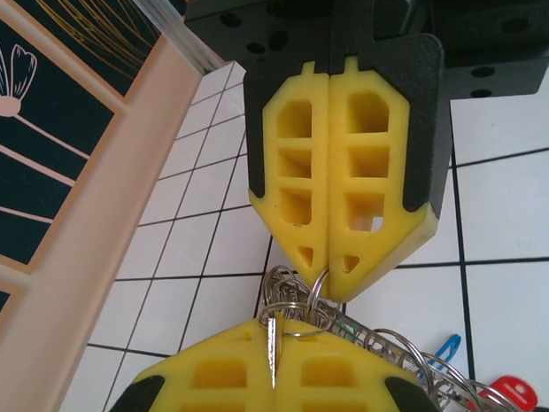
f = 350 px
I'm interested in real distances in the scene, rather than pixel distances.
1. From the spot at pixel (111,311), how far is the spot at pixel (430,301)? Tell me briefly.
Around 17.5 inches.
2. Could you estimate how far the spot at pixel (473,42) is from the camera? Tell me briefly.
4.1 inches.
3. checking depth order, the spot at pixel (9,175) or the spot at pixel (430,301) nearer the camera? Tell me briefly.
Going with the spot at pixel (430,301).
4. Tell me the distance from the viewpoint to the spot at pixel (151,283). Tell me briefly.
The depth is 19.6 inches.
5. The spot at pixel (406,397) — depth? Tell me briefly.
2.3 inches from the camera.
6. The spot at pixel (9,175) and the spot at pixel (406,397): distance? Tell me briefly.
Best guess: 23.7 inches.
7. Of the two, the spot at pixel (111,311) and the spot at pixel (350,131), which is closest to the camera? Tell me briefly.
The spot at pixel (350,131) is nearer.
8. Please determine how far apart the spot at pixel (151,283) and the spot at pixel (473,42) are. Tell me briefly.
roughly 19.1 inches
